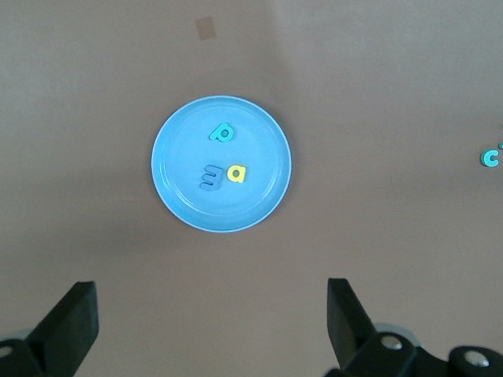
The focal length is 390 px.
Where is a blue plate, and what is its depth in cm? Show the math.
Position in the image: (220, 163)
Opposite edges: (151, 163), (290, 163)
Size in pixels = 290 - 151 = 139 px
True size ≈ 19.7 cm
Distance from the camera = focal length · true size / size in pixels = 390 · 19.7 / 139 = 55.3 cm
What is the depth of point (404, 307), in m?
0.61
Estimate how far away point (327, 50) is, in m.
0.55
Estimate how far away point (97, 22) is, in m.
0.55
